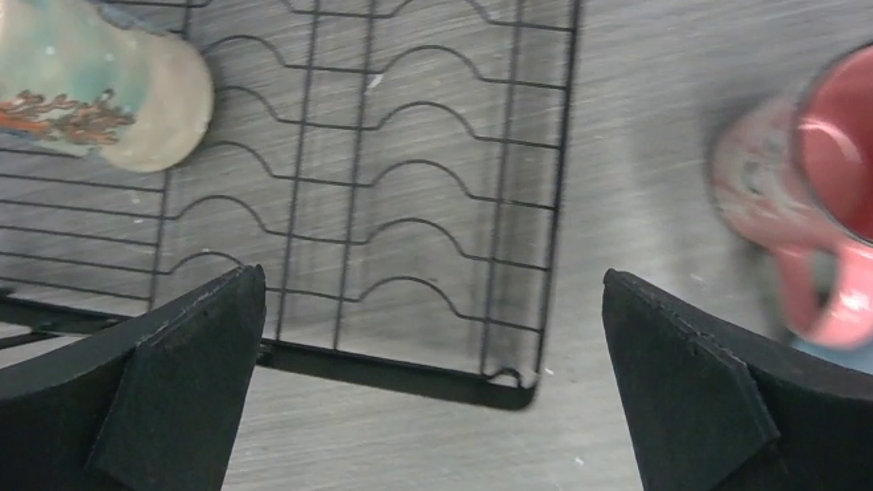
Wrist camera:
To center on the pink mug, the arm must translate right.
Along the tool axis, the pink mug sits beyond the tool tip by 0.143 m.
